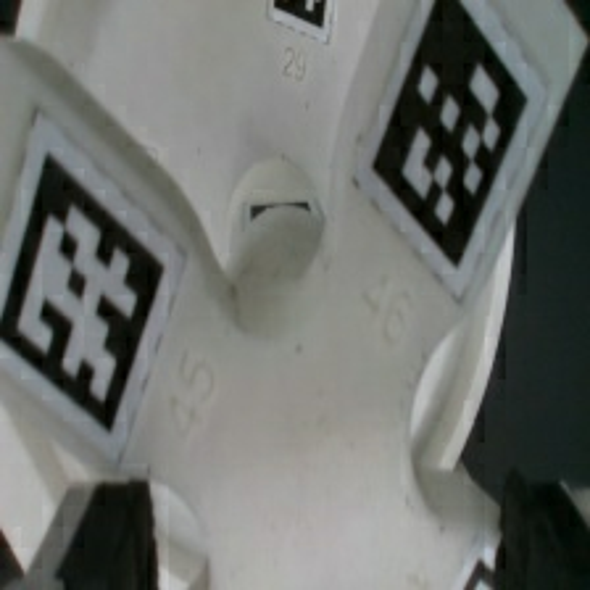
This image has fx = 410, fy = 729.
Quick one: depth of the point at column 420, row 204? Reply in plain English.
Along the camera's viewing axis, the point at column 420, row 204 is 7.0 cm out.
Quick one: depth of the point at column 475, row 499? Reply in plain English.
Along the camera's viewing axis, the point at column 475, row 499 is 8.6 cm out.
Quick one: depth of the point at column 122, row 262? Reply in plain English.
Along the camera's viewing axis, the point at column 122, row 262 is 6.6 cm out.
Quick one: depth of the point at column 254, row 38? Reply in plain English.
Along the camera's viewing axis, the point at column 254, row 38 is 16.4 cm out.
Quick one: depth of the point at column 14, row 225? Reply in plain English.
Along the camera's viewing axis, the point at column 14, row 225 is 6.4 cm out.
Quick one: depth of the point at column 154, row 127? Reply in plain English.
Along the camera's viewing axis, the point at column 154, row 127 is 16.5 cm out.
